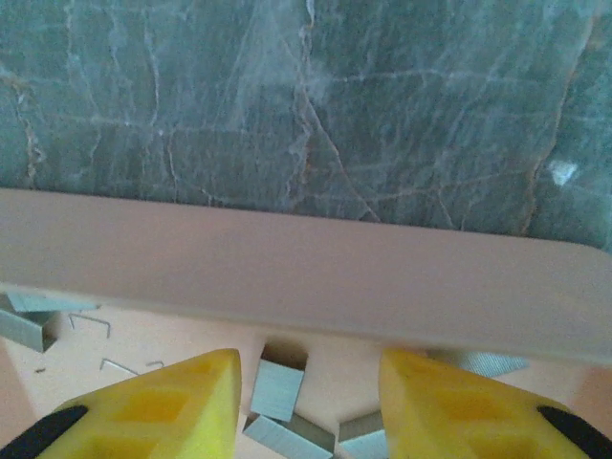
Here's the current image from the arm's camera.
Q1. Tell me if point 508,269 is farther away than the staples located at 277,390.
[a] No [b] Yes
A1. a

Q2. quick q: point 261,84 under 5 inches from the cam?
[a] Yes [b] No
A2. a

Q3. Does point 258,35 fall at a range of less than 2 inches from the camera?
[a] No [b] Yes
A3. a

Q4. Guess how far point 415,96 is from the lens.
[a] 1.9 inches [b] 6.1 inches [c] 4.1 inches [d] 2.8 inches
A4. d

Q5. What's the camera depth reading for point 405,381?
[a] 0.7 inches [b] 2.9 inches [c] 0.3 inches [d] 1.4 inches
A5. b

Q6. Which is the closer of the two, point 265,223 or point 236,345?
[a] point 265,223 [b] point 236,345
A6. a

